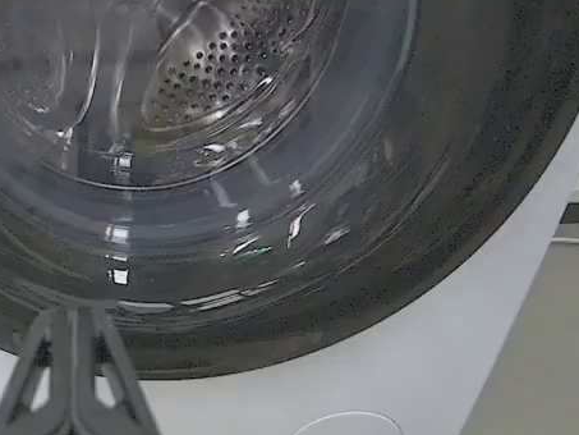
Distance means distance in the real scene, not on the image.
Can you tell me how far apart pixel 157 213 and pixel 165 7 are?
150 mm

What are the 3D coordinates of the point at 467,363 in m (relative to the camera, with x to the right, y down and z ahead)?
(0.149, 0.129, 0.598)

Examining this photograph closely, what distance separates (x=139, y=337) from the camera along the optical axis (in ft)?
1.485

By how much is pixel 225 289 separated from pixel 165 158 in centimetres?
11.0

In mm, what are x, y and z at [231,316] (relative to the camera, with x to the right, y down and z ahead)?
(-41, 72, 461)

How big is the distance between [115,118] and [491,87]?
239mm

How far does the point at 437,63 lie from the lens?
0.425 metres

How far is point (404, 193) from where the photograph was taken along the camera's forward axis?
447 mm

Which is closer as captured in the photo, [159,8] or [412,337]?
[159,8]

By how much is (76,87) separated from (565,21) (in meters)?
0.294

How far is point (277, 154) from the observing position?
1.609 ft

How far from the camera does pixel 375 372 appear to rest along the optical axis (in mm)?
582

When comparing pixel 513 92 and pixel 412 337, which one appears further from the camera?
pixel 412 337

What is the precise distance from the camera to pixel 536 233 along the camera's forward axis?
536mm

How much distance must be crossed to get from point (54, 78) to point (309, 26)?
17.8 cm

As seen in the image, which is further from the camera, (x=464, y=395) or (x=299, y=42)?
(x=464, y=395)

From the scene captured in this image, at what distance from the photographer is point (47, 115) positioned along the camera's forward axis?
0.438 metres

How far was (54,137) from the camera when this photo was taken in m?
0.447

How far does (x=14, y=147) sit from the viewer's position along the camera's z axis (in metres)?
0.433

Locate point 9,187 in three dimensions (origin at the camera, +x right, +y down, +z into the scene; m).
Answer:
(-0.202, -0.025, 0.434)

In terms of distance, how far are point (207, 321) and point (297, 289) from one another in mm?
67
